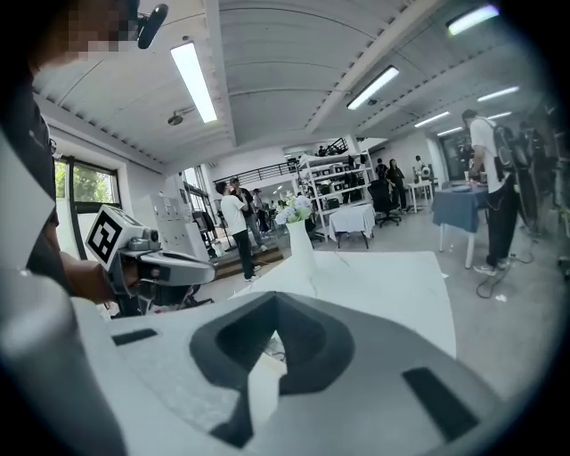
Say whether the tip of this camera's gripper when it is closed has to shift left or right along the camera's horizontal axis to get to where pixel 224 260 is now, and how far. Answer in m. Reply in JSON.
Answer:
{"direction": "left", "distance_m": 1.223}

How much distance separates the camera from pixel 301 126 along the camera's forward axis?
2913mm

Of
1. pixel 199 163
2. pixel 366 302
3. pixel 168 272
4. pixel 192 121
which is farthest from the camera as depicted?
pixel 199 163

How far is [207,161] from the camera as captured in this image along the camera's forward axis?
279.8 centimetres

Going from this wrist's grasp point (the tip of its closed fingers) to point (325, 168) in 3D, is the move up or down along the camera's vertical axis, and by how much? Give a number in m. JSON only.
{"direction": "up", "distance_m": 1.435}

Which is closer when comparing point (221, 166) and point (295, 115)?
point (295, 115)

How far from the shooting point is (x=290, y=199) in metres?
0.52

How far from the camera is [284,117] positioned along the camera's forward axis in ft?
7.81

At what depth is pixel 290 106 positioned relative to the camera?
207.1 centimetres

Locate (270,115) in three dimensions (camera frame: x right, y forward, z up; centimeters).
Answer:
(-15.3, 222.1, 222.7)

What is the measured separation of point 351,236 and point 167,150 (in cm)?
431.1

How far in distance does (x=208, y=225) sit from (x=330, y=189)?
3.84 m

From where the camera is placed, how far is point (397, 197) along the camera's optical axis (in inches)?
109.65

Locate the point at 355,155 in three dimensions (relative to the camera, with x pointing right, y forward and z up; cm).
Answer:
(201.9, 295.2, 185.3)

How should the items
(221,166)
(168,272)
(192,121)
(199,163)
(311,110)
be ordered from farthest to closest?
1. (221,166)
2. (199,163)
3. (311,110)
4. (192,121)
5. (168,272)

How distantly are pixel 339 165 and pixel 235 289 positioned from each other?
357.1cm

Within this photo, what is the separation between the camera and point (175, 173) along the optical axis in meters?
2.61

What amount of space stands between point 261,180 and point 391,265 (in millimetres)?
3890

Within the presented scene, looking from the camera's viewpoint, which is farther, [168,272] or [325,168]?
[325,168]

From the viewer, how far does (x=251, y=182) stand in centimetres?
384.1

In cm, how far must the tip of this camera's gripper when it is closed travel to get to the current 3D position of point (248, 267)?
220.9

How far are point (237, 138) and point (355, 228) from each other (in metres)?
3.12

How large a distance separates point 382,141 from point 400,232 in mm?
3683

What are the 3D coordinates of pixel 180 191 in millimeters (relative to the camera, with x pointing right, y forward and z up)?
(-2811, 3300, 1002)

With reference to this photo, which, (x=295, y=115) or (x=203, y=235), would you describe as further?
(x=203, y=235)

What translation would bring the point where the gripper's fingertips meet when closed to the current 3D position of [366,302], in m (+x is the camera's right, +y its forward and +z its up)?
(0.254, 0.199, -0.159)

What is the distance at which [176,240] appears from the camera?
2.02 m
